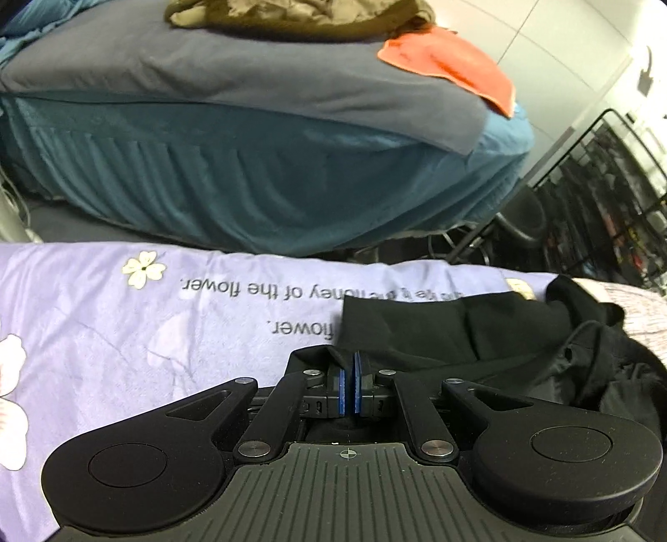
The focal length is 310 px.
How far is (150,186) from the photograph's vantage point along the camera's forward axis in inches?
24.93

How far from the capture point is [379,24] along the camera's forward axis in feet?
1.56

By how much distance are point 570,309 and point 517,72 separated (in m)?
1.00

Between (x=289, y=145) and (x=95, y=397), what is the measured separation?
1.532 feet

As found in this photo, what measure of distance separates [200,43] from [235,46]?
0.09 meters

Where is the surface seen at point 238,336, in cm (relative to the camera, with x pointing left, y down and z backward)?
(8.0, 3.7, -21.6)

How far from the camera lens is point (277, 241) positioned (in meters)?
0.73

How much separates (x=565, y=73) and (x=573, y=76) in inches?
1.41

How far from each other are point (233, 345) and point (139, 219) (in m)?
0.79

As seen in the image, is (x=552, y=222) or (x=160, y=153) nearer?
(x=160, y=153)

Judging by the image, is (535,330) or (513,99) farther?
(513,99)

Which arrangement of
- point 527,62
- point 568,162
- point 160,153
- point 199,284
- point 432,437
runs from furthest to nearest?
point 568,162 > point 527,62 > point 160,153 > point 199,284 > point 432,437

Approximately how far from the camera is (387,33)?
49.0cm

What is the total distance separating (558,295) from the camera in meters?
0.26

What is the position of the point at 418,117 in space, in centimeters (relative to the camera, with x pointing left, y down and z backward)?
(-10.5, -25.0, -41.0)

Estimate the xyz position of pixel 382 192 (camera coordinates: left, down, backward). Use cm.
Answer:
(-6.2, -16.8, -54.6)

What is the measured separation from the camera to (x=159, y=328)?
198 millimetres

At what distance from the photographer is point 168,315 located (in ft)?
0.67

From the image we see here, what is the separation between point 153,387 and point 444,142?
0.47 m

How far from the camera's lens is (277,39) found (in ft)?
1.38

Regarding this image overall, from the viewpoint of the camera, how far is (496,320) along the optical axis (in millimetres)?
247

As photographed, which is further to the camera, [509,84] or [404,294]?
[509,84]

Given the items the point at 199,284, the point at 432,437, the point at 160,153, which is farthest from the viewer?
the point at 160,153
